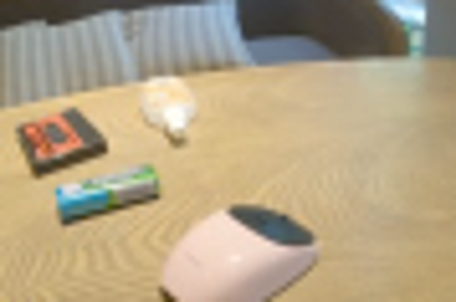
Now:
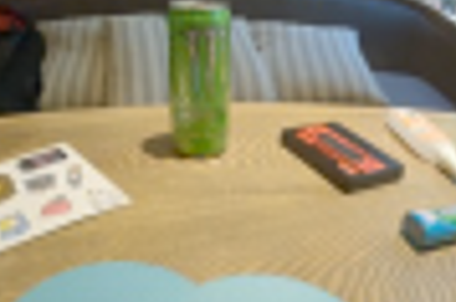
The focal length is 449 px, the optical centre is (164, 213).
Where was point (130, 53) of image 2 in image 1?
[4, 65]
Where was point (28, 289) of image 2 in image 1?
out of view
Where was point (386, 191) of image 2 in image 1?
[78, 169]
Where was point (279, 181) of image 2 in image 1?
out of view
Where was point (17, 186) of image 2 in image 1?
out of view
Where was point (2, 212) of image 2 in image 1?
out of view
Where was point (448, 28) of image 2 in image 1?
out of view
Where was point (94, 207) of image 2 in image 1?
out of view
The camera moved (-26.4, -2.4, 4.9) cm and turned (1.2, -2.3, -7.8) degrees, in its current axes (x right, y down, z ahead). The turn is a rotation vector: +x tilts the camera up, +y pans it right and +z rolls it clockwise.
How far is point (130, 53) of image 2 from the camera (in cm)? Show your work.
Match in image 1: (4, 65)
Lens distortion: too large to triangulate
Estimated depth: about 117.6 cm
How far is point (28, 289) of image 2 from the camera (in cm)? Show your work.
Match in image 1: out of view, so can't triangulate
Estimated depth: about 29.2 cm
